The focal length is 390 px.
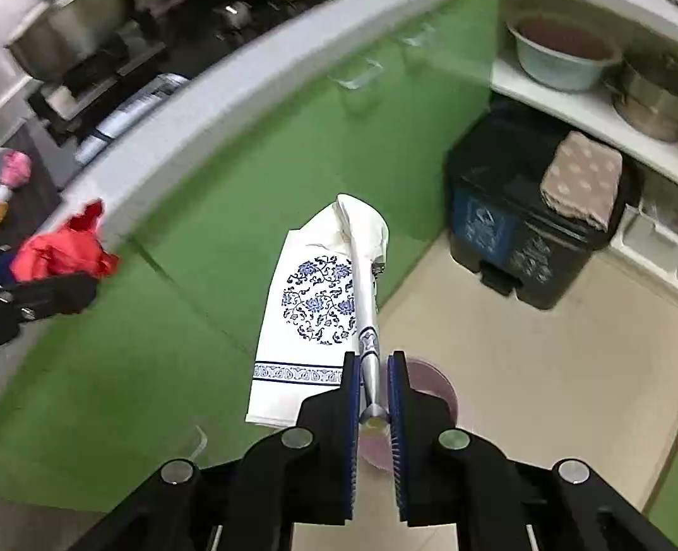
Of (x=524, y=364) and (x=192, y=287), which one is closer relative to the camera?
(x=192, y=287)

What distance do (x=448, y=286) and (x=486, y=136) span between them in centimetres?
43.2

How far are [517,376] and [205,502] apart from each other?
38.64 inches

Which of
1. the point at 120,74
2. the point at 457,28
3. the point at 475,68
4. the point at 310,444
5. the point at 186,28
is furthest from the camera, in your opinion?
the point at 475,68

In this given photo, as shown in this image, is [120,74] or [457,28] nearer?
[120,74]

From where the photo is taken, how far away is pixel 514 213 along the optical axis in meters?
0.737

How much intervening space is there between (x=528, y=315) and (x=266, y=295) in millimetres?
738

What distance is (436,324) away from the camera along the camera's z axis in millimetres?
1012

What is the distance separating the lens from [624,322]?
0.893 meters

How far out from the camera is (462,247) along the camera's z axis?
101.5 cm

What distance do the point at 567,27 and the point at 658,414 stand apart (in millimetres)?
1108

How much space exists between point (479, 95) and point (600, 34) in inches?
17.97

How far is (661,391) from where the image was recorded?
766 mm

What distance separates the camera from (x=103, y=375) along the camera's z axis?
38.7 cm

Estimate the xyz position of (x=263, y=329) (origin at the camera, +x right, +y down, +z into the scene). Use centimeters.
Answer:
(-3.3, 2.3, 16.6)

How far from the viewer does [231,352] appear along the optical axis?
58.8 centimetres

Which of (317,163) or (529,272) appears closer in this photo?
(317,163)

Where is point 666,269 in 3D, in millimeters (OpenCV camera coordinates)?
(946, -14, 836)

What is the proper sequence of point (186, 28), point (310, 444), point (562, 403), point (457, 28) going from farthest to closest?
point (562, 403), point (457, 28), point (186, 28), point (310, 444)

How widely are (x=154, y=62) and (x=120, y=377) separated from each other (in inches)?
16.40

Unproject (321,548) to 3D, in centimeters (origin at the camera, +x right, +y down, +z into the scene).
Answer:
(-5.6, 65.3, 76.5)

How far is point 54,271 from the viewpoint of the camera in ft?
0.520

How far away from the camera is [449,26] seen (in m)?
0.548
